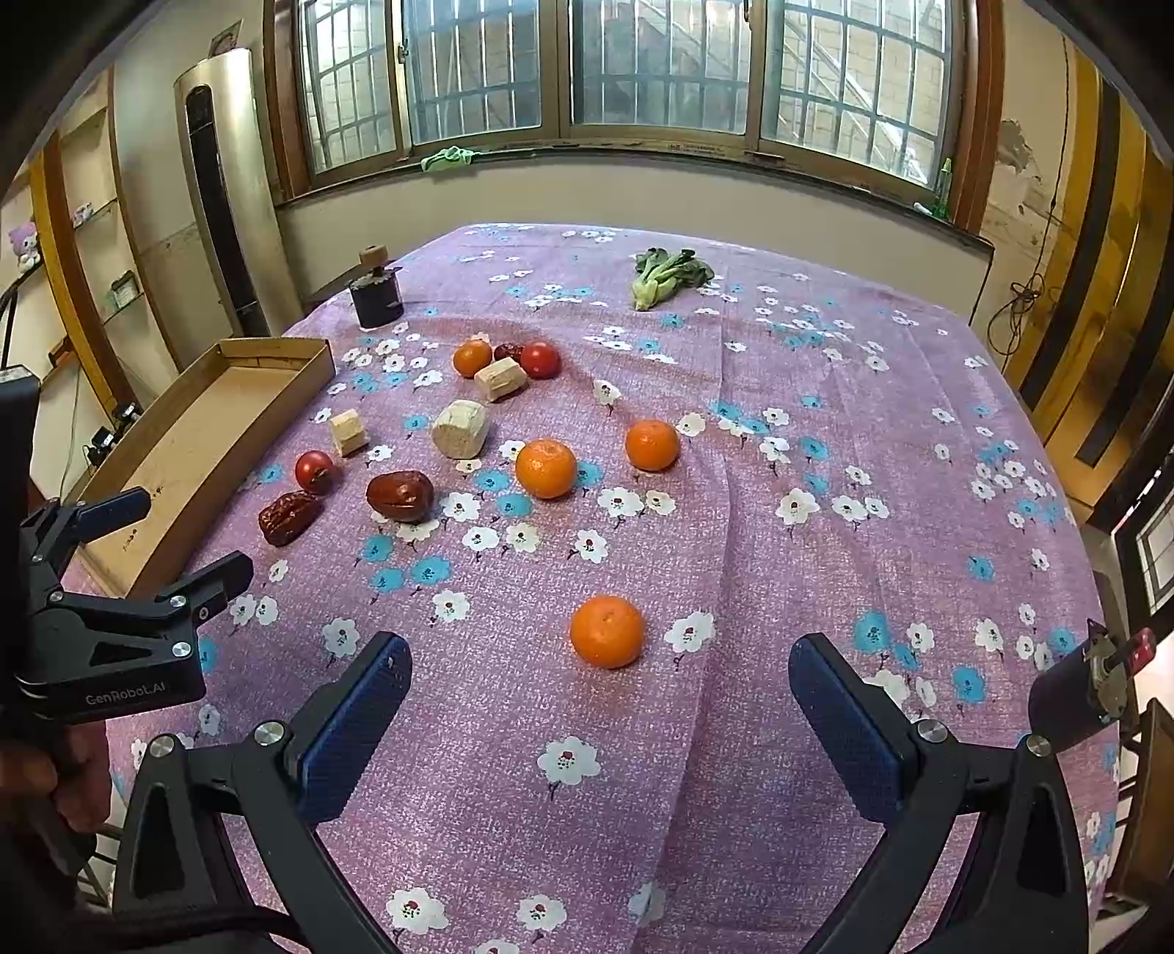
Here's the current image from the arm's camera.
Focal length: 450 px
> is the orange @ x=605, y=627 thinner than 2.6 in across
Yep.
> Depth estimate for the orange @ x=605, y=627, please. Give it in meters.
The z-distance from the camera to the orange @ x=605, y=627 is 0.190 m.
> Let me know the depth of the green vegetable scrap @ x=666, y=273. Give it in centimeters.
The range from the camera to the green vegetable scrap @ x=666, y=273 is 45.1 cm.
